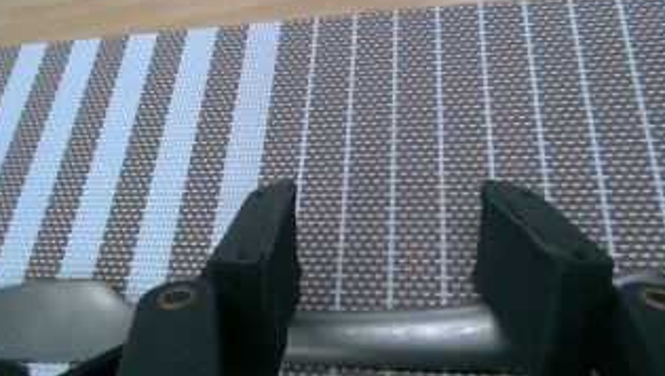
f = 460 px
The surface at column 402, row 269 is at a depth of 4 inches.
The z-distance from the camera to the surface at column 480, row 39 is 5 inches.
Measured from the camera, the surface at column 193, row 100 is 6 inches away.
